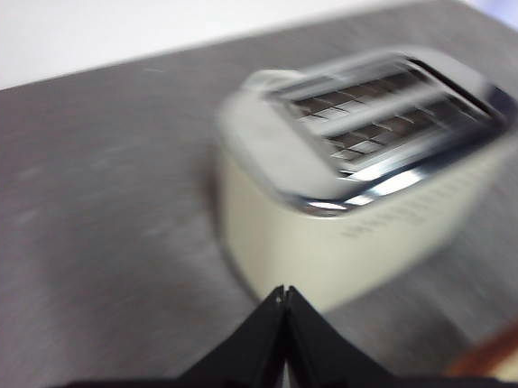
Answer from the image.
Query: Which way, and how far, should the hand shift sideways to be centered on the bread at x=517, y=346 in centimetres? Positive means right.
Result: 15.6
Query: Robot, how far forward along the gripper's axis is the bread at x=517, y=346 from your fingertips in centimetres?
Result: 12.5
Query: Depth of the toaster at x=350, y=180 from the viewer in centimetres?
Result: 27.9
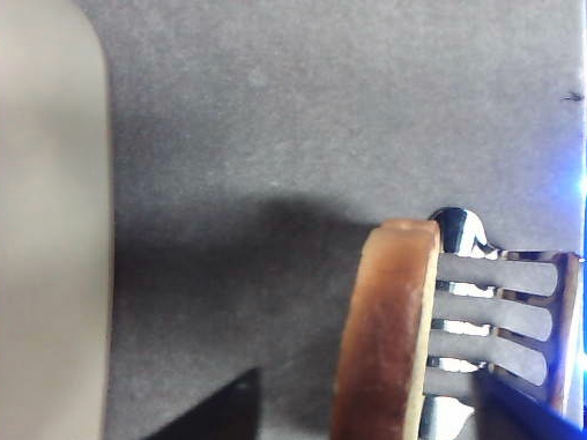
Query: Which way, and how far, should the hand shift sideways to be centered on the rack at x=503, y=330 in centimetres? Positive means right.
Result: 6.7
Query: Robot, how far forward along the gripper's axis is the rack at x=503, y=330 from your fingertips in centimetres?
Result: 12.9
